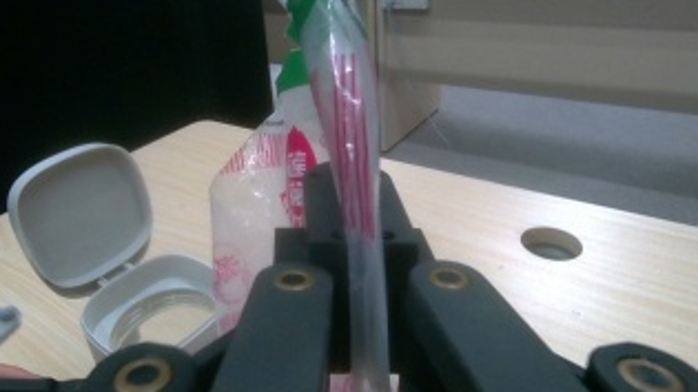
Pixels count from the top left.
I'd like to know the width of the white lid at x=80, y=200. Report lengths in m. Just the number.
0.074
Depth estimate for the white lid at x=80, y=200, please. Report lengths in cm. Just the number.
26.9
